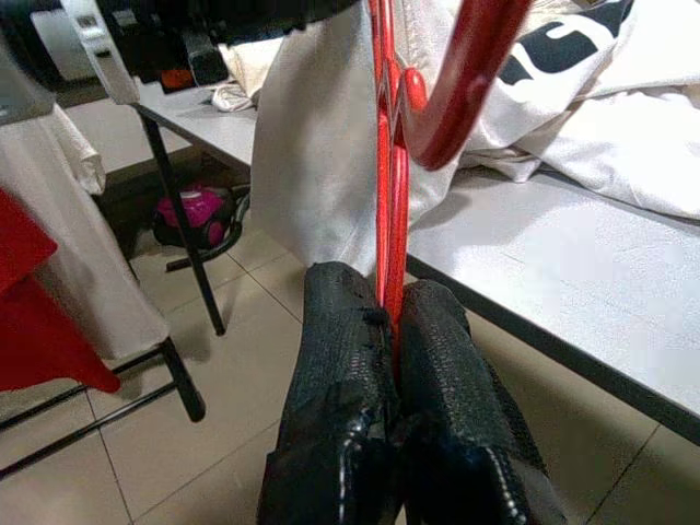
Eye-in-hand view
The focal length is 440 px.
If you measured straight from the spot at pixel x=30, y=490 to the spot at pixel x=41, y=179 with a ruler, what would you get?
669 mm
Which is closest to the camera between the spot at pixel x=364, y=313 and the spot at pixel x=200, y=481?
the spot at pixel x=364, y=313
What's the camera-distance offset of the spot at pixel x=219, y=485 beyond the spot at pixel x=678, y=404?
682 mm
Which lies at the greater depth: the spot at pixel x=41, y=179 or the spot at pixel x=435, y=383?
the spot at pixel x=41, y=179
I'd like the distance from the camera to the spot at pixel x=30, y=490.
921 mm
